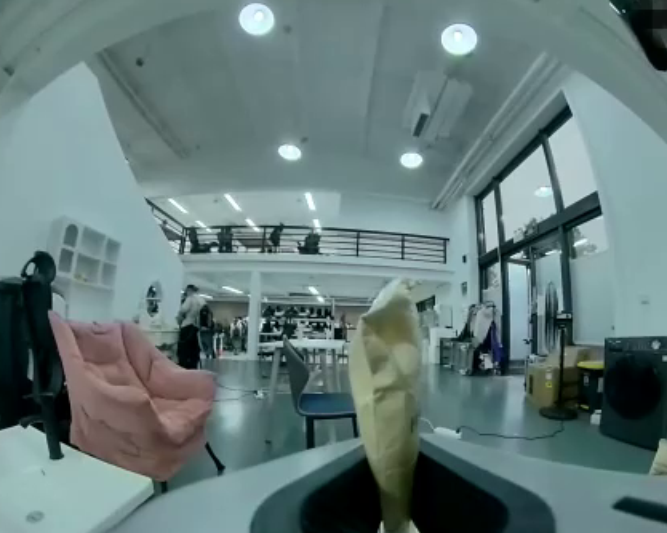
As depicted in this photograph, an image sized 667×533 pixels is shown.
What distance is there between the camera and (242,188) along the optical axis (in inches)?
295.62

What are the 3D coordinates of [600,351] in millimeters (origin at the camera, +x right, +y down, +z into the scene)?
(3219, 878, 1696)

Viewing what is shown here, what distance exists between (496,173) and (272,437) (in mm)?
6034

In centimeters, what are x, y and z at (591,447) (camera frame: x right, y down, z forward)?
(178.0, 121.1, 76.6)

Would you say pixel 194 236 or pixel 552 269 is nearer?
pixel 552 269

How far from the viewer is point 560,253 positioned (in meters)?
2.66

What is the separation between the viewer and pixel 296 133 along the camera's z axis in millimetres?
6075

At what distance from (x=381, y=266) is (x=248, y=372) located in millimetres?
3951

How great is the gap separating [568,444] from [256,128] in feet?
25.58

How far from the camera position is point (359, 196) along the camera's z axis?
23.477 ft

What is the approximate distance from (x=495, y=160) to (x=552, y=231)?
208.3 centimetres

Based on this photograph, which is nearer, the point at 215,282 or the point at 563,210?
the point at 563,210

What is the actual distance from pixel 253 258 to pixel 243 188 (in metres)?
2.51

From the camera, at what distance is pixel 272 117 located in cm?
563.8

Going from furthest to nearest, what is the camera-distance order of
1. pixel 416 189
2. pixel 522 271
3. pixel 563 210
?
pixel 416 189, pixel 522 271, pixel 563 210

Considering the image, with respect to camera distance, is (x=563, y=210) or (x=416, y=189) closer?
(x=563, y=210)

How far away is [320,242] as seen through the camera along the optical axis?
22.864 ft

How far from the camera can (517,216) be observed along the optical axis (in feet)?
12.86

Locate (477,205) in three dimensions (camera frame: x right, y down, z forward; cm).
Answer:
(352.1, -168.6, 545.7)

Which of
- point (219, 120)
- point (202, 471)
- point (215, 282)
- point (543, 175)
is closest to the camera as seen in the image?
point (202, 471)

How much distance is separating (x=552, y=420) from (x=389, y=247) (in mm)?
5580

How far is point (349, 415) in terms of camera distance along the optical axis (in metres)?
1.13

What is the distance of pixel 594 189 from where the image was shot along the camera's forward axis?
212.0 centimetres
